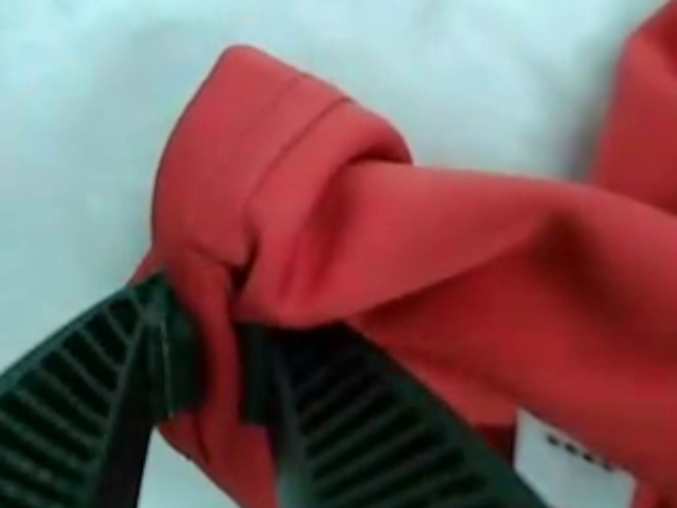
Please report the distance between the lens and the spot at <477, 386>. Give it in centimeters. 13.9 cm
How far from the camera would you say the spot at <570, 60> is (centimeters)? 13.9 cm
Based on this photo, what's the distance between the spot at <308, 496> and the spot at <477, 386> (centimeters)? 5.1 cm
Of the spot at <308, 496> and the spot at <498, 178>, which one is farther from the camera? the spot at <498, 178>
